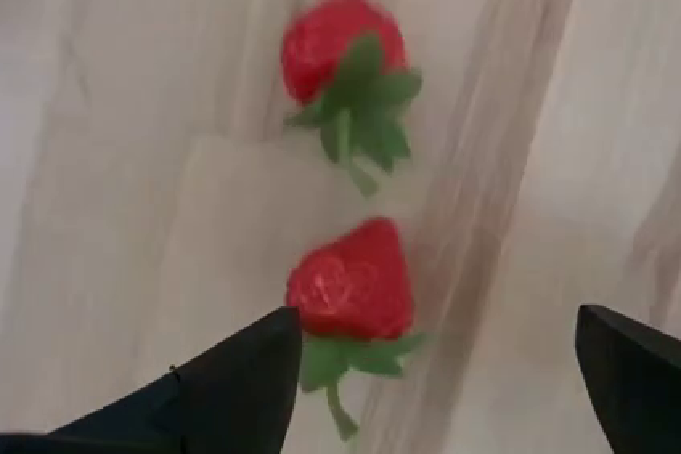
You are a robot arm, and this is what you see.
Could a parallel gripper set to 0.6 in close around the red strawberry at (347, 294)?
No
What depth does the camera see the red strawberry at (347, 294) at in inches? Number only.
5
